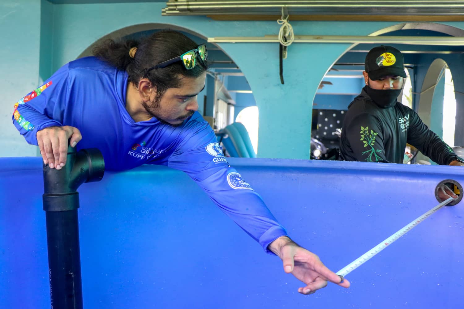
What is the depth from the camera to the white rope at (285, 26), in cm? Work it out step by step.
Edge pixels: (284, 7), (286, 46)
Physical size parallel to the image plane: about 36.9 cm
Size in pixels = sqrt((286 - 284)^2 + (46 - 7)^2) = 39 px
Focal length: about 400 px
Depth = focal length * physical size / size in pixels = 400 * 36.9 / 39 = 378.5 cm
